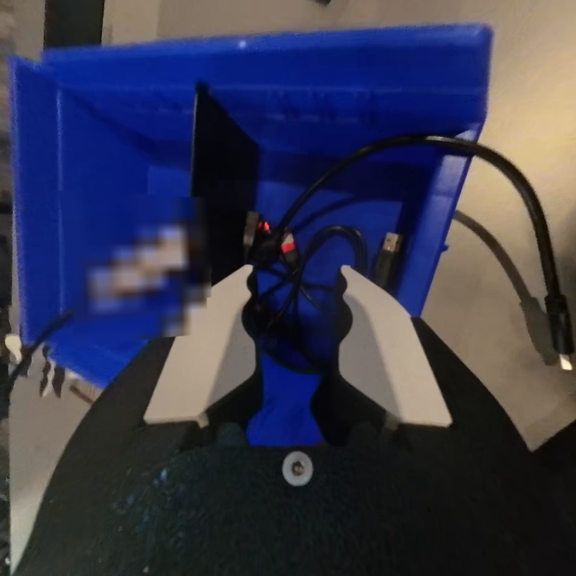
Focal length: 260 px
Prompt: Is it the case that the point at x=190, y=68 is closer to the camera than the point at x=239, y=485?
a: Yes
b: No
Response: b

Prompt: What's the distance from my viewpoint to the point at x=220, y=50?
a: 19.3 centimetres
b: 12.0 centimetres
Response: b

Prompt: depth from camera for the point at x=36, y=352
a: 77.5 centimetres
b: 38.6 centimetres
Response: b

Prompt: Which is further into the scene, the point at x=496, y=62 or the point at x=250, y=398?
a: the point at x=496, y=62
b: the point at x=250, y=398
Response: a

Prompt: how far away is the point at x=305, y=386 from the camera in this shot
a: 10.0 centimetres
b: 6.8 centimetres
c: 21.4 centimetres
d: 14.6 centimetres
Response: c

Prompt: What's the straight distance from the point at x=190, y=68 over to the point at x=36, y=352?
a: 26.3 centimetres
b: 9.1 centimetres
c: 44.7 centimetres
d: 15.5 centimetres
Response: c

